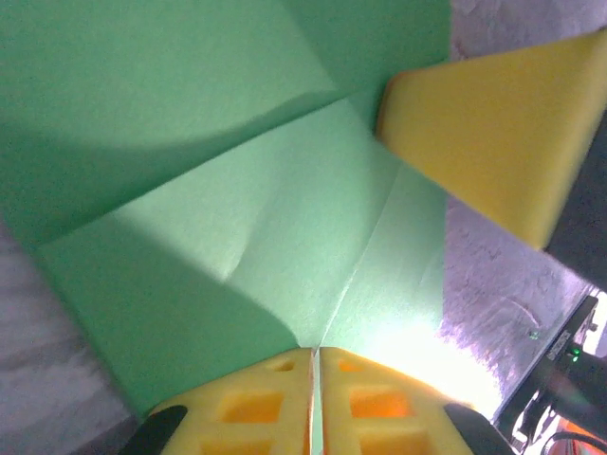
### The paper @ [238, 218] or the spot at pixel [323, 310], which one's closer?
The paper @ [238, 218].

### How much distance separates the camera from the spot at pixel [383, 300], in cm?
10.8 centimeters.

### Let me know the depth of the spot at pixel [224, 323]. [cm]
7.1 centimeters.

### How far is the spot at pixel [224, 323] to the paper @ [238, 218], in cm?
2.1 centimeters.

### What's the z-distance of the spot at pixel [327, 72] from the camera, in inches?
2.7 inches.

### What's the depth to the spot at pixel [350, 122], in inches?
3.0 inches.

